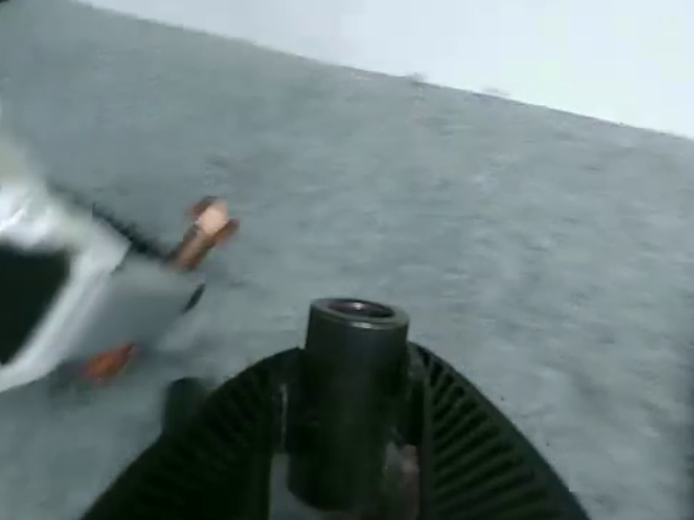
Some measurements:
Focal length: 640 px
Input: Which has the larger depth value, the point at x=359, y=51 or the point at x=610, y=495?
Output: the point at x=359, y=51
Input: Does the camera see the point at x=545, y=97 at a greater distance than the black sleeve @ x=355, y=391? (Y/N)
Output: Y
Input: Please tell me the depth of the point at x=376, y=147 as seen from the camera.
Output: around 40.0cm
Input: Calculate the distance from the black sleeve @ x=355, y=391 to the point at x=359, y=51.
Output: around 41.7cm
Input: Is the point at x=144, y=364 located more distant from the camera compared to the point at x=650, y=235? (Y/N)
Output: N
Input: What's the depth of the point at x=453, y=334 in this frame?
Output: around 27.2cm
